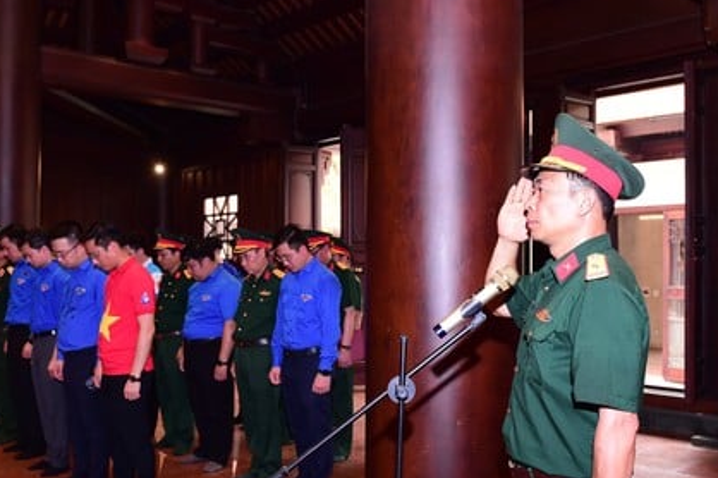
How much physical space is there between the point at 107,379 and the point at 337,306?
131 cm

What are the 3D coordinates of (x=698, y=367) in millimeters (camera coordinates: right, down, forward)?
(2707, 1025, 6125)

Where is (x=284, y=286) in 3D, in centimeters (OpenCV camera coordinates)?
(-43, 27, 439)

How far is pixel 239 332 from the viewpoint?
4678mm

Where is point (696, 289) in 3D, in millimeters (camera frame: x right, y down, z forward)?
(2697, 408, 6149)

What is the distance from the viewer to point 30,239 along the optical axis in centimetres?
479

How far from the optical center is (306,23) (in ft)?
29.5

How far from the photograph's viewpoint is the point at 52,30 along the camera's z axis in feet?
32.5

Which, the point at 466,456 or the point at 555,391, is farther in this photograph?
the point at 466,456

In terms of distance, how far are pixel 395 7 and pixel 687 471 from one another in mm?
3782

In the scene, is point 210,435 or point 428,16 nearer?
point 428,16

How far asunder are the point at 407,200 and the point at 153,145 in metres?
10.3

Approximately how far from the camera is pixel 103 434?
4.10 m

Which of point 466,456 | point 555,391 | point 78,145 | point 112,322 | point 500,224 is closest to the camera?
point 555,391

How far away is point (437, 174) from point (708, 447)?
418 cm

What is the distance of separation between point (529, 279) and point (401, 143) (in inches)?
35.6

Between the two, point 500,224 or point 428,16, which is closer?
point 500,224

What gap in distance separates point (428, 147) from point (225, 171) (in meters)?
8.42

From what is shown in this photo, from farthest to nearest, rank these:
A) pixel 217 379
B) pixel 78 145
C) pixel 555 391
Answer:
pixel 78 145 → pixel 217 379 → pixel 555 391

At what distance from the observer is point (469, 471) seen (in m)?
2.68

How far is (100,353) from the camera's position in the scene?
3.81m

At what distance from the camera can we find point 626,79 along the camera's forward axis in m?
6.60

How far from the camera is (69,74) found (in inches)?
298
